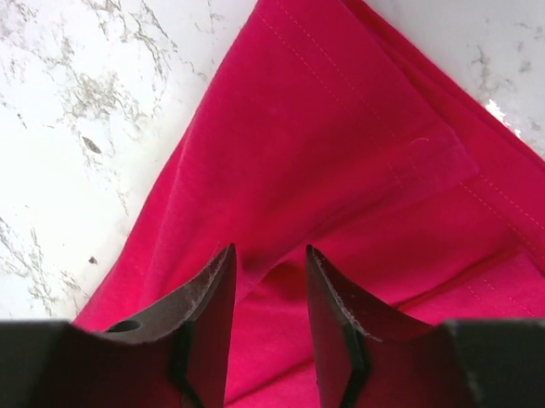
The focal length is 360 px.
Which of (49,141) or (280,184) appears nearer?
(280,184)

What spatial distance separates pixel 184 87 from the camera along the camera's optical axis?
165mm

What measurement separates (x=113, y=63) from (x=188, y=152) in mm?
60

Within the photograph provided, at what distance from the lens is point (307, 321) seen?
18.1 cm

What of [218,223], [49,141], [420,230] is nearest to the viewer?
[420,230]

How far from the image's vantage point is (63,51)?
186 mm

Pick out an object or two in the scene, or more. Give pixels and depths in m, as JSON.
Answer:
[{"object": "red cloth", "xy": [351, 150], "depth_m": 0.139}]

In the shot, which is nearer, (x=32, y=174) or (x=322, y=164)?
(x=322, y=164)

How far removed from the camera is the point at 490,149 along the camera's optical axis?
12.2cm

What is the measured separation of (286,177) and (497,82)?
3.22 inches

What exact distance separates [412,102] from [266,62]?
0.056 meters

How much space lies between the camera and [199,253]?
7.37 inches

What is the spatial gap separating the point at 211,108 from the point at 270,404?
0.169 metres

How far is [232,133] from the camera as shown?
0.511 feet

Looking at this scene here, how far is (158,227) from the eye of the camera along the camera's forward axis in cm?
19.7

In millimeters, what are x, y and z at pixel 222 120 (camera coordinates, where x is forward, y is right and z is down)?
(155, -21, -36)

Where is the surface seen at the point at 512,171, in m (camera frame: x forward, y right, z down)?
(0.121, 0.082, -0.011)

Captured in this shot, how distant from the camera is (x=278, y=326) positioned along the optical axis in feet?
0.621
